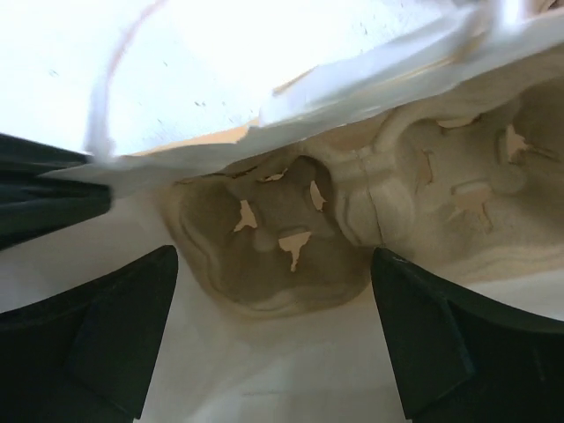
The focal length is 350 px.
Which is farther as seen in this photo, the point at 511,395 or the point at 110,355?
the point at 110,355

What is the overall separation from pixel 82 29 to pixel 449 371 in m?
0.39

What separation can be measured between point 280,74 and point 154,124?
13.3 cm

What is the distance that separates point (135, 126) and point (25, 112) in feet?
0.36

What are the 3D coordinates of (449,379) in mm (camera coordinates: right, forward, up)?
(41, 82, -41)

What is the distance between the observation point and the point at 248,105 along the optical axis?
0.34 meters

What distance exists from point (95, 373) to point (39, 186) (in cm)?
4.6

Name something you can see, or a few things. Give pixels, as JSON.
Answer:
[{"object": "pulp cup carrier", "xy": [291, 238]}]

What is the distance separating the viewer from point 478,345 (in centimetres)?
7.0

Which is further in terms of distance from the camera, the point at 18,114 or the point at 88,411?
the point at 18,114

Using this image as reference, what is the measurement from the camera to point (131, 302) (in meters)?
0.10

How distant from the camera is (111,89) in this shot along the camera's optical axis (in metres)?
0.34

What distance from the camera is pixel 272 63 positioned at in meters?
0.33

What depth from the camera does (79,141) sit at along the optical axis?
345mm

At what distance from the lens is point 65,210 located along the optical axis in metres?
0.09

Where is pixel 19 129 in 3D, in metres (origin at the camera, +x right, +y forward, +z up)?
(-0.261, 0.343, 0.080)

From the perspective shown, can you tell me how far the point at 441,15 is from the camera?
1.048 feet

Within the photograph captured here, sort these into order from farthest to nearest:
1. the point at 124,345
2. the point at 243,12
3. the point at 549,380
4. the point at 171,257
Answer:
the point at 243,12
the point at 171,257
the point at 124,345
the point at 549,380
